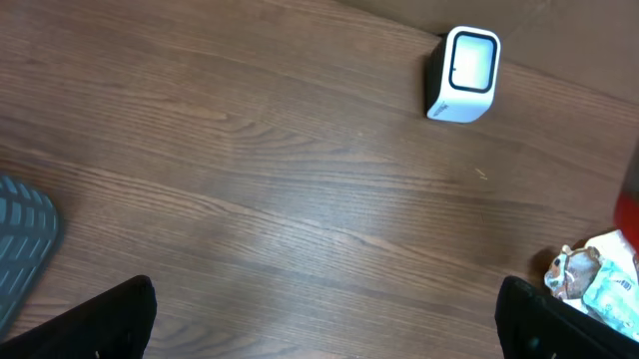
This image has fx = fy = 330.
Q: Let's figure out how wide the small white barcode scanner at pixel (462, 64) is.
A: 4.2 in
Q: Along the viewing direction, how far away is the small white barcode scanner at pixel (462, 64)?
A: 18.7 in
